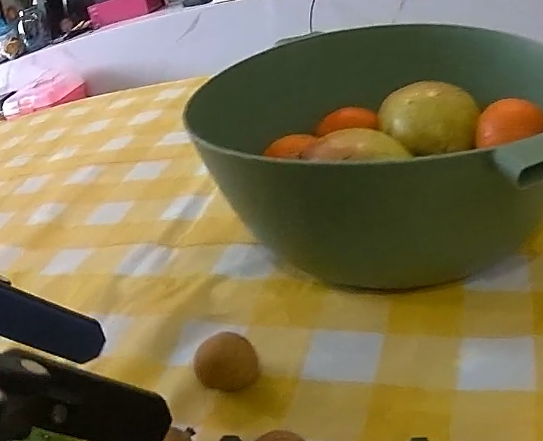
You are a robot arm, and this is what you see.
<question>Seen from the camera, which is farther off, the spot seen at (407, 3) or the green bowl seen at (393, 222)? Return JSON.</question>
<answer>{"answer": "spot seen at (407, 3)"}</answer>
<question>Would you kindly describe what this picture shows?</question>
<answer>A green bowl of orange and yellowish-green fruit sits on a yellow and white checked tablecloth, with a small round brown item in front of it and dark gripper jaws at the lower left.</answer>
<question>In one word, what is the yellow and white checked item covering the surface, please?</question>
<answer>Tablecloth</answer>
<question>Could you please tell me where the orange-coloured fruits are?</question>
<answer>In the green bowl</answer>
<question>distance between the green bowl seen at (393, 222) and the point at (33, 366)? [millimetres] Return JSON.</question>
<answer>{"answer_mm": 131}</answer>
